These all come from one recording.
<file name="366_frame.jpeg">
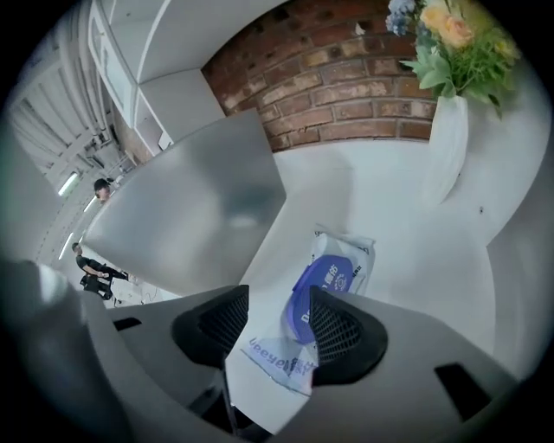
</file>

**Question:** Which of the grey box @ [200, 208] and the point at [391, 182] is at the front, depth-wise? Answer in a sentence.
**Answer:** It looks like the grey box @ [200, 208] is nearer.

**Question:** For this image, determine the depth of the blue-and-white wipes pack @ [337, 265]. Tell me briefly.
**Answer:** 6 in from the camera.

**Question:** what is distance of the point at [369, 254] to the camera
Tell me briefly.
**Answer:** Looks like 7 in.

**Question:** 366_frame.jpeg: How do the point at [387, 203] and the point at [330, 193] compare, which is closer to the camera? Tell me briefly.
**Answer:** Closer: the point at [387, 203]

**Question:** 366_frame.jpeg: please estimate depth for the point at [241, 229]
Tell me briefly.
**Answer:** 9 in, roughly.

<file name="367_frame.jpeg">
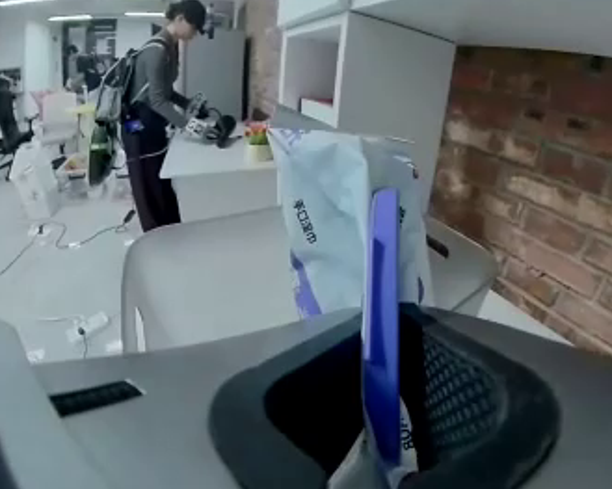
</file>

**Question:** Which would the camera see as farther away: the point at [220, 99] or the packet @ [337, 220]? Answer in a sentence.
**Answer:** That would be the point at [220, 99].

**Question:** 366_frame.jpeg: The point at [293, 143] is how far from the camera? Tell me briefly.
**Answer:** Looks like 18 in.

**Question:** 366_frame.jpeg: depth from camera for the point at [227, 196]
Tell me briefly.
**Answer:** Approximately 7 in.

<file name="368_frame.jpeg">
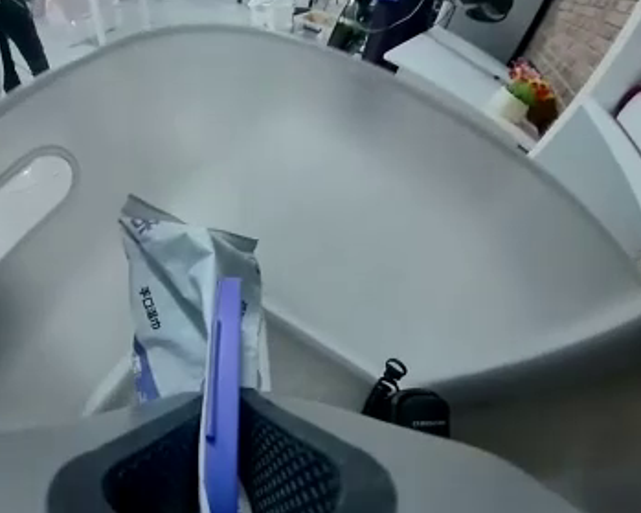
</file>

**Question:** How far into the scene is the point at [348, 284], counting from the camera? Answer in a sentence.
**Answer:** It's roughly 8 in from the lens.

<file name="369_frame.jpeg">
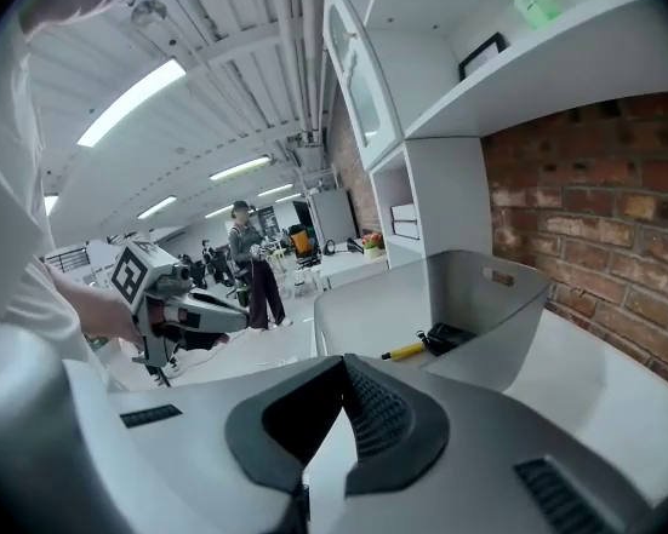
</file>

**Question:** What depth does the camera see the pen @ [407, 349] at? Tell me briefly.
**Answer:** Looks like 17 in.

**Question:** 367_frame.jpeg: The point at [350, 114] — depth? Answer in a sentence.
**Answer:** That's 14 in.

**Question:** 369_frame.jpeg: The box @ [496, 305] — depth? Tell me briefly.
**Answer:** Maybe 12 in.

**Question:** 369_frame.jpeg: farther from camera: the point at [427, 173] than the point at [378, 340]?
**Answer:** No

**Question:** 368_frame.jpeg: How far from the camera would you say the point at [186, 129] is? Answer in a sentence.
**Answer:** I'd say 5 in.

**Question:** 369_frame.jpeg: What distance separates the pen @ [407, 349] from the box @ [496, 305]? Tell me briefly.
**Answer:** About 9 in.

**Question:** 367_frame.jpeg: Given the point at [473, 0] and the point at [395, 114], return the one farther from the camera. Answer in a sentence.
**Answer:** I'd go with the point at [395, 114].

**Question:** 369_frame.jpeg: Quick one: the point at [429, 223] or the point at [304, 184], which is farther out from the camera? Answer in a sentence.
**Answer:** The point at [304, 184] is deeper.

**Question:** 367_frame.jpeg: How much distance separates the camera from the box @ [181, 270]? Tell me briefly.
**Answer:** Looks like 15 in.

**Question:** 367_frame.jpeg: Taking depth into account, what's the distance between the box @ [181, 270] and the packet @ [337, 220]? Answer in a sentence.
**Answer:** I get 12 in.

